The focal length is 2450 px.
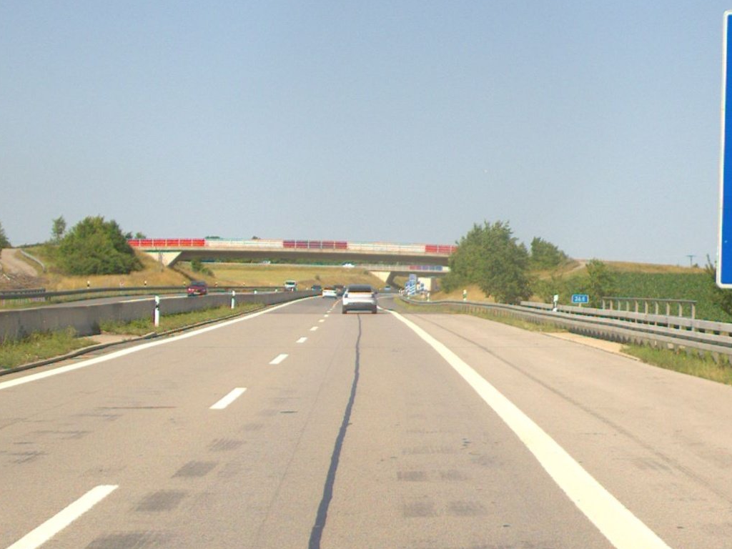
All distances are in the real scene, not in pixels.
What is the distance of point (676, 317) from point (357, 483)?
3636 cm

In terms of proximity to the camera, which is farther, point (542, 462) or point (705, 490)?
point (542, 462)

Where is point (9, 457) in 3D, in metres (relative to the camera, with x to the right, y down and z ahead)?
(-3.19, 1.63, 21.99)

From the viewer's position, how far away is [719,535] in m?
15.3

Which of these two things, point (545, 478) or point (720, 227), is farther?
point (720, 227)

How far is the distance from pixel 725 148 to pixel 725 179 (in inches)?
26.4

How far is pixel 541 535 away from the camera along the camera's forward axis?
1531 centimetres

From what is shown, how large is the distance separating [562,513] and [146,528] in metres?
3.07

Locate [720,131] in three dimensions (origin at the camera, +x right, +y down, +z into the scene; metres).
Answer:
(7.24, -2.90, 49.89)

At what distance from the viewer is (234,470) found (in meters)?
20.4

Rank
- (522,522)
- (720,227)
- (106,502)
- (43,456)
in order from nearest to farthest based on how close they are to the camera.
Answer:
1. (522,522)
2. (106,502)
3. (43,456)
4. (720,227)

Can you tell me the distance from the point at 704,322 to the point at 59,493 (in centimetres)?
3353

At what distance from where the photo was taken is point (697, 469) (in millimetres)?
20664

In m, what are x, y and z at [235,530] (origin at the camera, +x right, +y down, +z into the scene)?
(-0.83, 1.61, 15.56)

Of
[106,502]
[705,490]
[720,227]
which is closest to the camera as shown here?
[106,502]

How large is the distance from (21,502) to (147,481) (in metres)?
2.05

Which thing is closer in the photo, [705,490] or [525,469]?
[705,490]

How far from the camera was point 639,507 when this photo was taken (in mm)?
17102

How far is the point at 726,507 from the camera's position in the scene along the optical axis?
681 inches

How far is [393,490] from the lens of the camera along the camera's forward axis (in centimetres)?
1879

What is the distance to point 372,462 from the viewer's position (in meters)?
21.6

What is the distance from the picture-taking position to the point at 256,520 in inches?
644

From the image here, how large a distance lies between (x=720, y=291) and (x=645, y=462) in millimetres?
28521
